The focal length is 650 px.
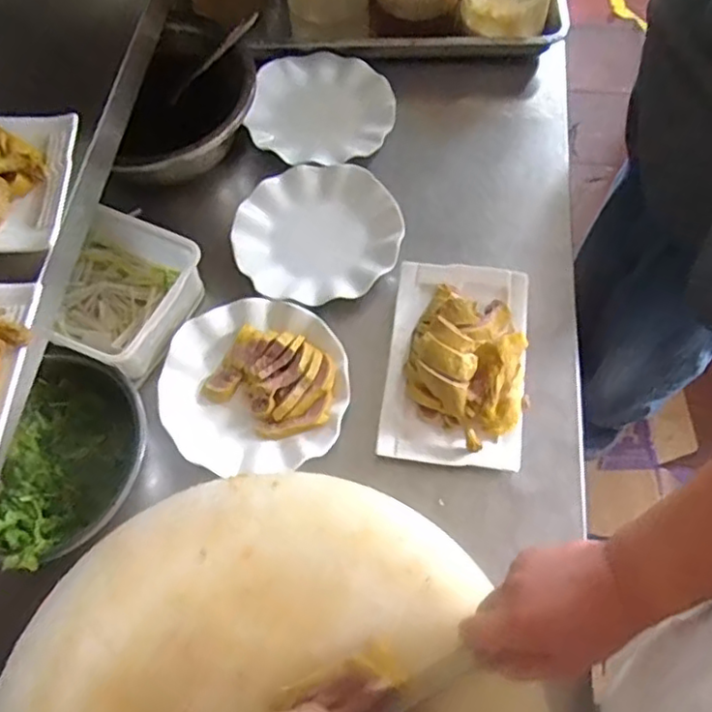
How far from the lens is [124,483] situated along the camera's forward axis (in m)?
0.687

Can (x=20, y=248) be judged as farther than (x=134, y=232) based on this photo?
No

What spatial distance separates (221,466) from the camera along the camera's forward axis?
69.1cm

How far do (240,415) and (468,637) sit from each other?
1.153ft

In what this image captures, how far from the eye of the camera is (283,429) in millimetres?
705

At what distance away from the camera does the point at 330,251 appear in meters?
0.815

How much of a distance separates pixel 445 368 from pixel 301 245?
261 millimetres

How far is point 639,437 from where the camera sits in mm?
1391

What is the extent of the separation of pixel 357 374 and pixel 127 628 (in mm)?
337

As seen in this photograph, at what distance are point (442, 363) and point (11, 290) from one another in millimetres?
409

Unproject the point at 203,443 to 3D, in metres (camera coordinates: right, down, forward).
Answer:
(-0.165, 0.095, 0.705)

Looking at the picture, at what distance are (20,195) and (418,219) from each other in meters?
0.463

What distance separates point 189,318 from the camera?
77.9 cm

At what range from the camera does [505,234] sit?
2.722ft

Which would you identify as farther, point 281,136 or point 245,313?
point 281,136

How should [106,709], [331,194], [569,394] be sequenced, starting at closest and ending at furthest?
[106,709]
[569,394]
[331,194]

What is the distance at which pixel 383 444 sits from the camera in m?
0.699

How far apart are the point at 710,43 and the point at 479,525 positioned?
0.578 m

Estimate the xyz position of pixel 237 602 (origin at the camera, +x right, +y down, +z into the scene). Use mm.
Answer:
(-106, 221, 584)

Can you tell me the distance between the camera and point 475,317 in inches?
28.17

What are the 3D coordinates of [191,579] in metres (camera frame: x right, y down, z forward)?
(-0.150, 0.204, 0.594)

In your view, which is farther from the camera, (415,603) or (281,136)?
(281,136)

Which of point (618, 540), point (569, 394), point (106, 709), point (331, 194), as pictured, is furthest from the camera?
point (331, 194)
